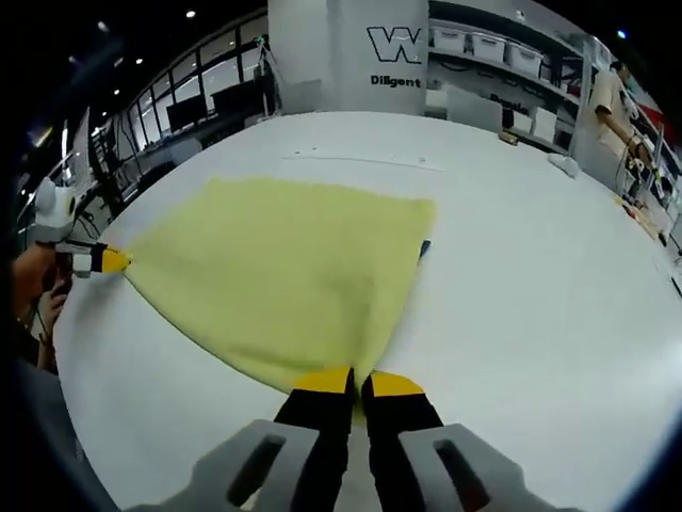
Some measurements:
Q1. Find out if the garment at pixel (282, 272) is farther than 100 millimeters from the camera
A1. Yep

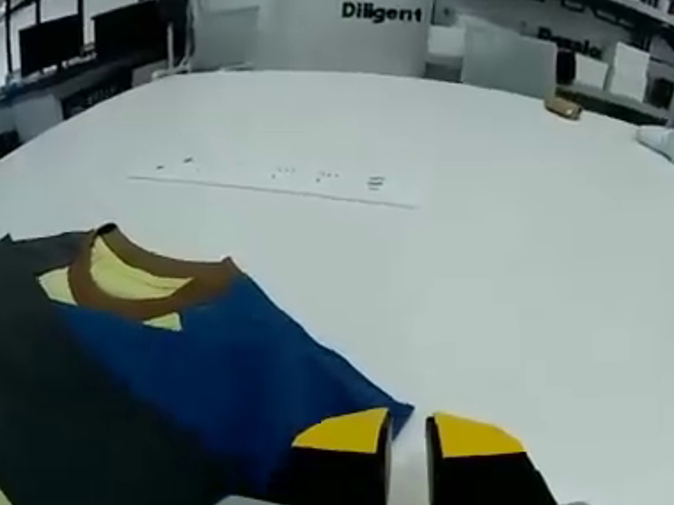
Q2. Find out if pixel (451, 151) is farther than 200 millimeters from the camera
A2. Yep

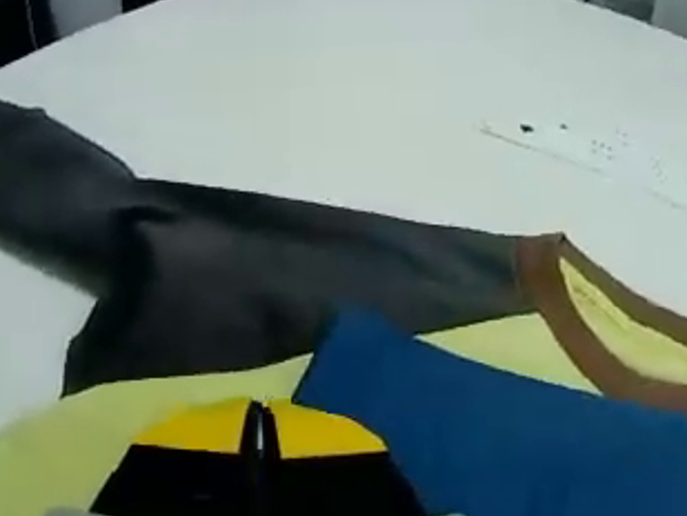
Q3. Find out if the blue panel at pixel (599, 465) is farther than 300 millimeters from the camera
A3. Nope

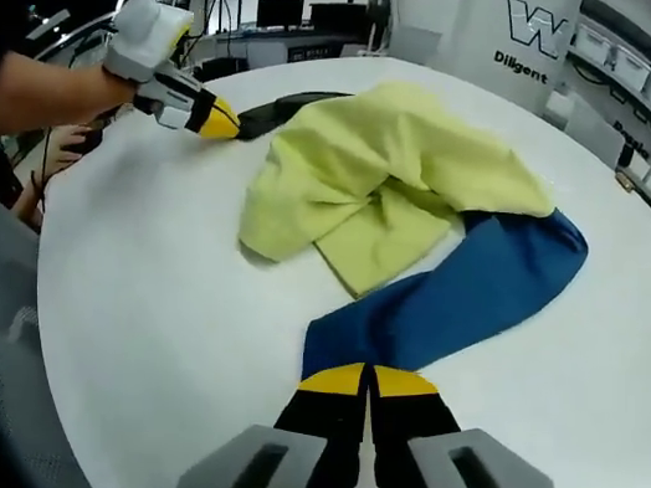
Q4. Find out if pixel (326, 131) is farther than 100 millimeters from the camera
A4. Yep

